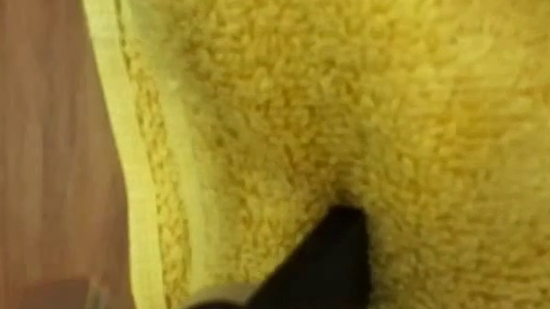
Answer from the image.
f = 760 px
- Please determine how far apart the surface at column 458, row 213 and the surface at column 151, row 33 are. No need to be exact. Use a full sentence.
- The Euclidean distance from the surface at column 458, row 213 to the surface at column 151, row 33 measures 7cm.
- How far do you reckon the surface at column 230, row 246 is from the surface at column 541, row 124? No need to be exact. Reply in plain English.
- Straight-line distance, the surface at column 230, row 246 to the surface at column 541, row 124: 7cm.
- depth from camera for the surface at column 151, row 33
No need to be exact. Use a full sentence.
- The distance from the camera to the surface at column 151, row 33 is 15cm.
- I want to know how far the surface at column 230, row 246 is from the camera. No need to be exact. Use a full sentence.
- Relative to the camera, the surface at column 230, row 246 sits at a depth of 16cm.
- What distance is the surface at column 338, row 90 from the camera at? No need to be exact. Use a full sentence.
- The camera is separated from the surface at column 338, row 90 by 14cm.
